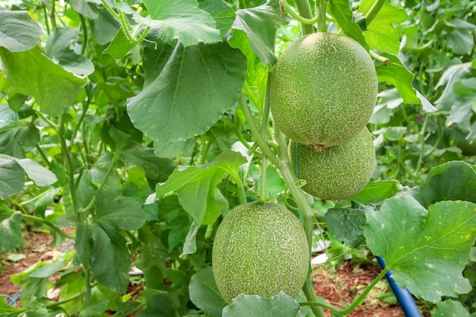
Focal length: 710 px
What's the depth of the thin green stem at (264,136) in this frame? Answer in cm. Tell me briefly. Close to 101.2 centimeters.
what is distance of the ripening melon on vine at (323,90) to the camera
Answer in cm. Answer in a sentence. I'd say 91.5 centimeters.
From where this photo was taken, how far away is the spot at pixel (362,144)? Answer in cm. Answer in a sentence. I'd say 102.1 centimeters.
How far away does the large green leaf at (186,90) sit from the point where this was shot? Answer in cm. Answer in a sentence. I'd say 91.4 centimeters.
Say the depth of the spot at pixel (379,30). Answer in cm. Tell me briefly. Around 112.4 centimeters.
Estimate how far from the lens the spot at pixel (329,159) is. Answer in cm. Tell me briefly. Maybe 100.6 centimeters.
How far away from the viewer does the spot at pixel (204,26) sit? Answer in cm. Tell me briefly. Close to 80.2 centimeters.
Report the point-to-point distance between the thin green stem at (264,136) and the spot at pixel (379,30). Answer in cm. Tell me briefly. Roughly 27.9 centimeters in a straight line.
